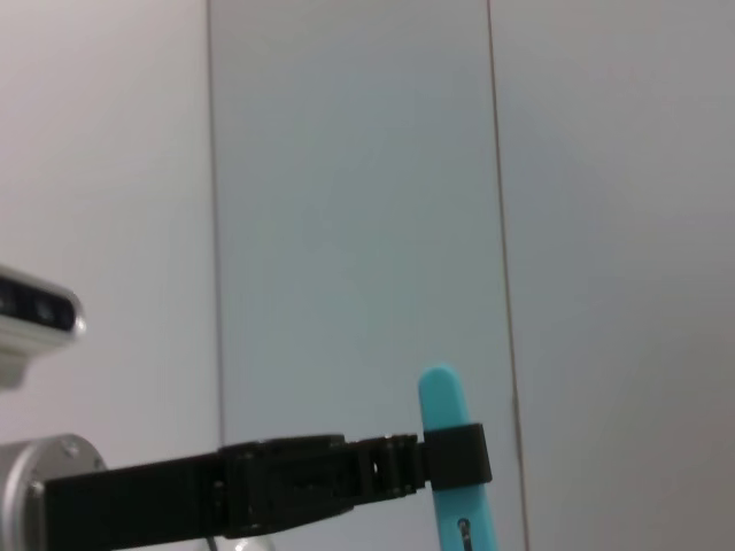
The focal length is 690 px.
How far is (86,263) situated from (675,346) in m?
0.595

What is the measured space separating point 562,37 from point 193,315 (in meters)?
0.513

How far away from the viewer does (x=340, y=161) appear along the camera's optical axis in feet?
2.356

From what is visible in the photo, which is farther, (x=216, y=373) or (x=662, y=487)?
(x=216, y=373)

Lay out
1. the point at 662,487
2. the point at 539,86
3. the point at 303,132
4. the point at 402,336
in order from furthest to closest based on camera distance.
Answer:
the point at 303,132
the point at 402,336
the point at 539,86
the point at 662,487

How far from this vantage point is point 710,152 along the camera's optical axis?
1.526 ft

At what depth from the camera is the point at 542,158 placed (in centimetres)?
55.3

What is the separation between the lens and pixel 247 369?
0.814m

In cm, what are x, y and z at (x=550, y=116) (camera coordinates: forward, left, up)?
(55.0, -13.8, 12.6)

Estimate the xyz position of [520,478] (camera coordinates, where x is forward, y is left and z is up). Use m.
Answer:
(0.549, -0.114, -0.158)

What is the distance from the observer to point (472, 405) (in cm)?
58.6

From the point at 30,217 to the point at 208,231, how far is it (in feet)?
0.642

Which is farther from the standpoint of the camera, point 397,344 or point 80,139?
point 80,139

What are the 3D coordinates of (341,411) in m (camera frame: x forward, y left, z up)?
(0.697, 0.034, -0.135)

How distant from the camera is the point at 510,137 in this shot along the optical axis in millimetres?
575

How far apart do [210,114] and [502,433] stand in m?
0.548

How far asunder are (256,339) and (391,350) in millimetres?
214

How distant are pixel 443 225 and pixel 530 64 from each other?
0.151 meters

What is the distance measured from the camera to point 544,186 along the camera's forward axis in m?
0.550

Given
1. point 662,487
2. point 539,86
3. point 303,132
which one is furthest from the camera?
point 303,132

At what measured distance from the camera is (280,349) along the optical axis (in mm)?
772

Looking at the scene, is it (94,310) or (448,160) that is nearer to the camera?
(448,160)

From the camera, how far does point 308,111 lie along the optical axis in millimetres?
758
